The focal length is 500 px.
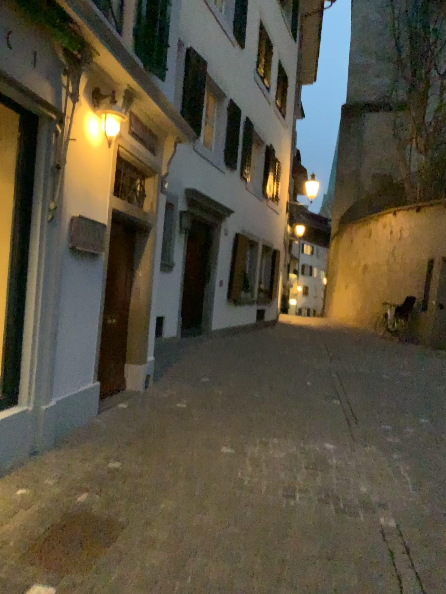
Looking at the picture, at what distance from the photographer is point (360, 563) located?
248 centimetres

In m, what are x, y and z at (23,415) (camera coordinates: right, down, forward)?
(-1.36, 0.86, 3.40)

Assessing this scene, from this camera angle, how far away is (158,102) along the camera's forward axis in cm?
479

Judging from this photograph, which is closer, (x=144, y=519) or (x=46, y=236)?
(x=144, y=519)

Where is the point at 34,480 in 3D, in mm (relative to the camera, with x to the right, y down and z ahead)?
(-1148, 1164, 3043)

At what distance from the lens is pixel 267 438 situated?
4.28m

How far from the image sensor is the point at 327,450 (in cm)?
413

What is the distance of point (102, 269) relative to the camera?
174 inches

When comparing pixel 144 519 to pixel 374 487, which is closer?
pixel 144 519

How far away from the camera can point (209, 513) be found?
112 inches

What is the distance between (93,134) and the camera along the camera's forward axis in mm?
3984

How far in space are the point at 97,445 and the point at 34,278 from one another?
1320 millimetres

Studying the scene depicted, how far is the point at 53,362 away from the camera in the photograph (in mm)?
3709

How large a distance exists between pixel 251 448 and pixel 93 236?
2162 mm

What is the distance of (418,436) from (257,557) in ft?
8.96

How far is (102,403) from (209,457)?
1.49 meters

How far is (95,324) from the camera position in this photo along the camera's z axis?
447 cm

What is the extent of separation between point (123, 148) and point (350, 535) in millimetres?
3542

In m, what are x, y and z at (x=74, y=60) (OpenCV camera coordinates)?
(-1.04, -1.63, 3.50)

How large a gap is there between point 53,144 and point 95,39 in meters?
0.79
